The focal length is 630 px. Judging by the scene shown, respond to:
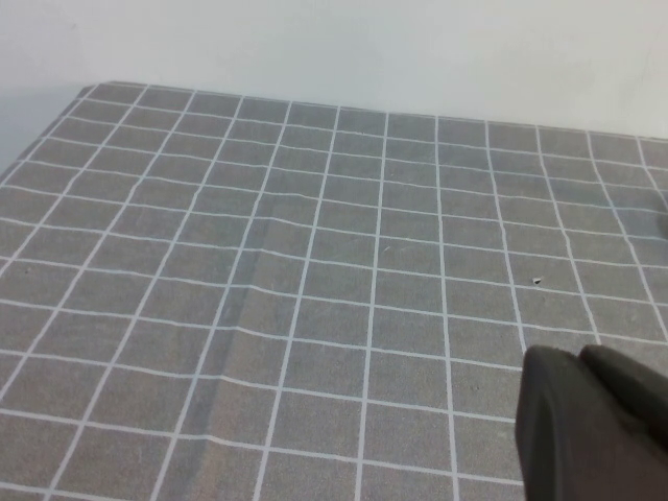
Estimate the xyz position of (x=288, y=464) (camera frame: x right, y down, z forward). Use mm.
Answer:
(-25, 110, 336)

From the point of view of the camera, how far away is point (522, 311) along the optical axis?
1.450ft

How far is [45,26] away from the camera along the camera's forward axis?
23.53 inches

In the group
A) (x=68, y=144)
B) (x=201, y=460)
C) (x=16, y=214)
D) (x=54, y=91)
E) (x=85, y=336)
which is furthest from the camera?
(x=54, y=91)

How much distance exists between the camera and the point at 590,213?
1.774 feet

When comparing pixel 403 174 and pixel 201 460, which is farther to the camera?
pixel 403 174

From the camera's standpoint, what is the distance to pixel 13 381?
360 millimetres

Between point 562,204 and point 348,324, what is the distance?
0.244 metres

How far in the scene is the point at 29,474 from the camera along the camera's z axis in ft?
1.039

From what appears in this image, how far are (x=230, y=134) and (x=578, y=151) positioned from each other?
1.094 ft

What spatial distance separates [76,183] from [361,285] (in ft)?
0.815

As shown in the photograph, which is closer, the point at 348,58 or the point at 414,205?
the point at 414,205

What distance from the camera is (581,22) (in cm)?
57.1

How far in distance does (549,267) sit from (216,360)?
0.258 metres

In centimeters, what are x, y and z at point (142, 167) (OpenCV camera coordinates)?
(-16.3, -7.5, 53.6)

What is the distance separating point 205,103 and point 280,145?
0.343ft

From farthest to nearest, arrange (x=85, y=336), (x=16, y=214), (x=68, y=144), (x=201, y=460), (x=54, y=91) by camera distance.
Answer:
(x=54, y=91), (x=68, y=144), (x=16, y=214), (x=85, y=336), (x=201, y=460)

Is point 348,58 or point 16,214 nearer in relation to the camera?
point 16,214

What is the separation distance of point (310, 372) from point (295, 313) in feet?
0.162

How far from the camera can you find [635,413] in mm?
90

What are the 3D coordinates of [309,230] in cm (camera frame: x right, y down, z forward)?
(-2.1, -2.1, 49.0)

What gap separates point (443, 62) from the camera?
60.3 cm

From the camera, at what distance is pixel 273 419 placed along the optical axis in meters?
0.357
